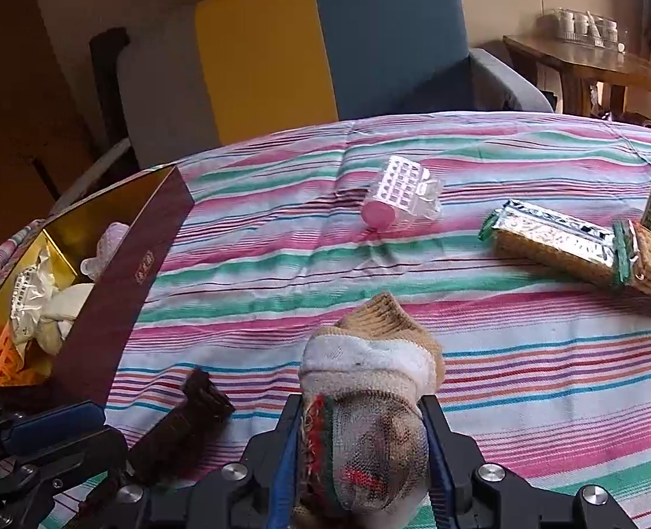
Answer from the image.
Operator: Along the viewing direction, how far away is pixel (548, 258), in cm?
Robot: 19.3
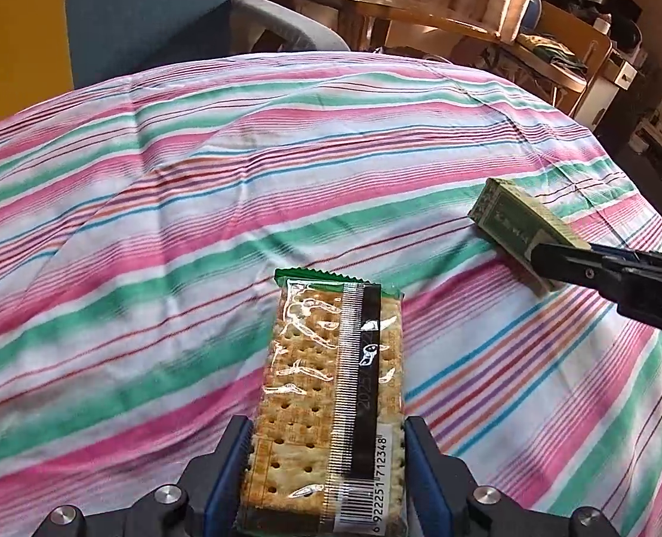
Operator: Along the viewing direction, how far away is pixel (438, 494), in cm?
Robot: 7.1
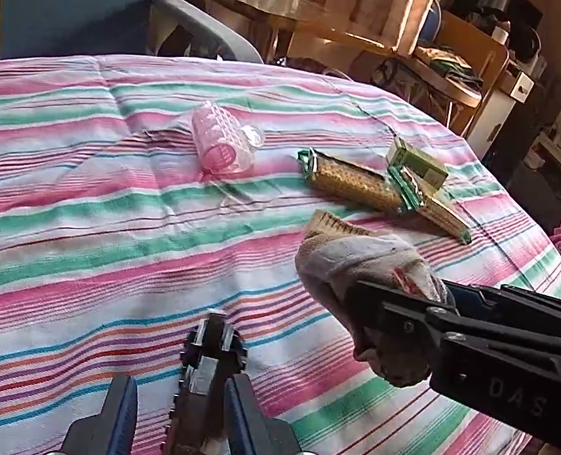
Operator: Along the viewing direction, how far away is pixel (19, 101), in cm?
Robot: 29.9
